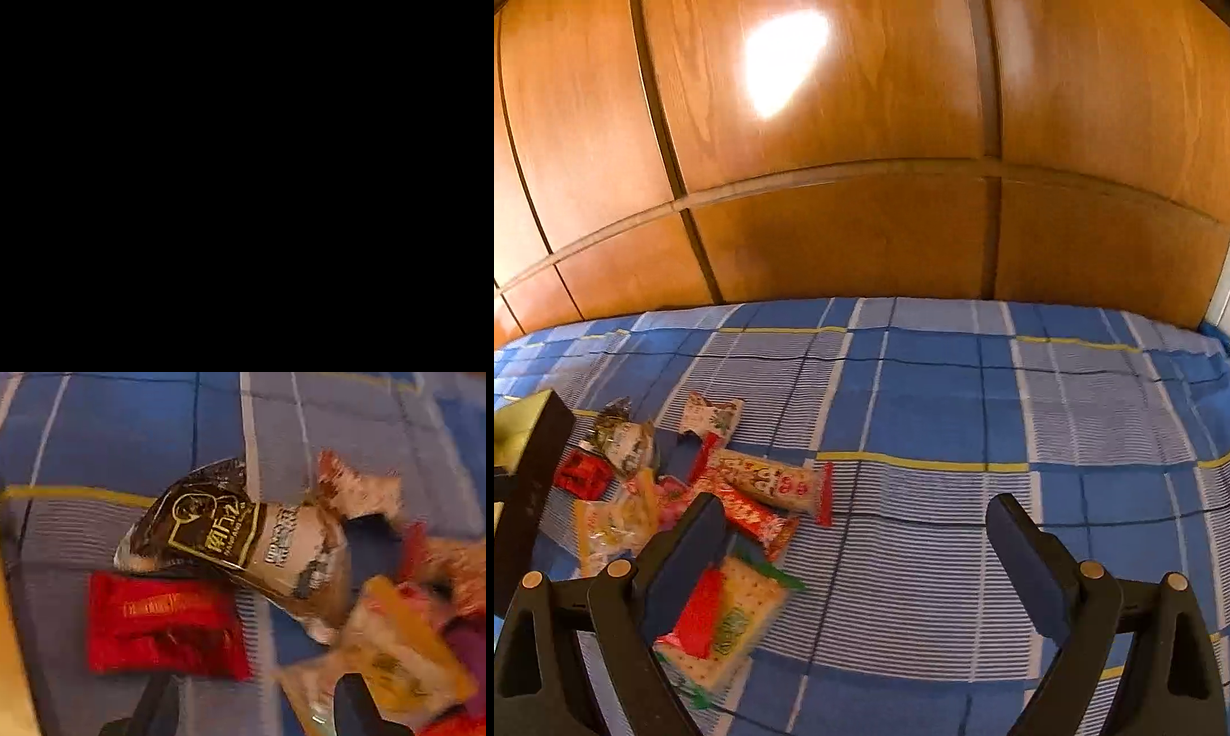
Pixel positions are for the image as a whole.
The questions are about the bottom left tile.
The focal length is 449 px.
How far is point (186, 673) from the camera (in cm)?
20.7
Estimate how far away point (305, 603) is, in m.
0.23
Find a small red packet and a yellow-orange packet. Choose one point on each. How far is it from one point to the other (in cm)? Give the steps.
Small red packet: pixel (164, 633), depth ≈ 20.4 cm
Yellow-orange packet: pixel (411, 662), depth ≈ 20.1 cm
Gap in the image plane ≈ 11.8 cm
Depth gap = 20.4 - 20.1 = 0.3 cm
Total distance = sqrt(gap in the image plane^2 + depth gap^2) = sqrt(11.8^2 + 0.3^2) = 11.8 cm
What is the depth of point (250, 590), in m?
0.24
